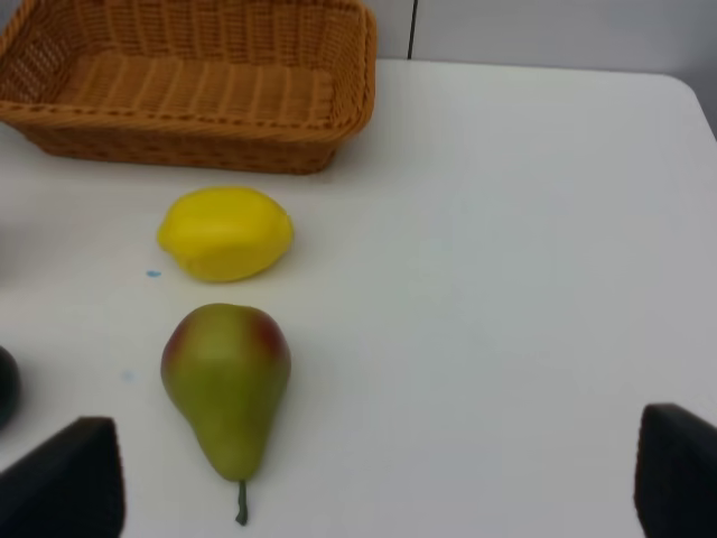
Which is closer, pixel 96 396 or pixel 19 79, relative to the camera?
pixel 96 396

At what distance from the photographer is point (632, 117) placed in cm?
63.0

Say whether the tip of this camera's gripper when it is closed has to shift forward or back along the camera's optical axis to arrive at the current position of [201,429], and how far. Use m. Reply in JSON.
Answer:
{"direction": "forward", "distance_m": 0.248}

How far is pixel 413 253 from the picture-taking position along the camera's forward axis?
1.661ft

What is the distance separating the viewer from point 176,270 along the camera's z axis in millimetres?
482

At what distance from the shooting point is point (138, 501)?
377 mm

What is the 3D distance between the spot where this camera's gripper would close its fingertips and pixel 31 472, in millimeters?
54

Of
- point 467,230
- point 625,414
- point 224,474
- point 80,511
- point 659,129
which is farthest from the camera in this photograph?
point 659,129

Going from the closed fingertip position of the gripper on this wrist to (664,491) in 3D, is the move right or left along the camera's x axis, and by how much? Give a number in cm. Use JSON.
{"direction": "right", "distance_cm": 4.5}

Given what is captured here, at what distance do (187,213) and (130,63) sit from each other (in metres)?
0.258

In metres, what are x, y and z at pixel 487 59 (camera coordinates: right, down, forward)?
(0.123, -0.206, 0.669)

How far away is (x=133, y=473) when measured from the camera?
387mm

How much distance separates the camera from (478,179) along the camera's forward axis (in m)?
0.563

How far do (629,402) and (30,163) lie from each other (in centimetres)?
47.4

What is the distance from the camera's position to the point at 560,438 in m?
0.416

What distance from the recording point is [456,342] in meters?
0.457

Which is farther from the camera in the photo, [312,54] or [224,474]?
[312,54]

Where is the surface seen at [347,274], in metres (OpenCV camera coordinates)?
(-0.010, 0.002, 0.490)

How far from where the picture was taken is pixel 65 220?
0.506 metres

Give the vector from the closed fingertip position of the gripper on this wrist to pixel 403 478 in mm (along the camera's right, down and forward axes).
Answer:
(22, 89, 275)

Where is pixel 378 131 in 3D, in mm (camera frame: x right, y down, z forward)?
(14, -122, 596)

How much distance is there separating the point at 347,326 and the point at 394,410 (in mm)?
69

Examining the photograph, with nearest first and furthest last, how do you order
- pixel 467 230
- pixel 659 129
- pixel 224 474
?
1. pixel 224 474
2. pixel 467 230
3. pixel 659 129

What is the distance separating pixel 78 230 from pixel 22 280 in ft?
0.178

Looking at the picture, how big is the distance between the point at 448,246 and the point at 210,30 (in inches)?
11.82

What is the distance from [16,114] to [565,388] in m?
0.411
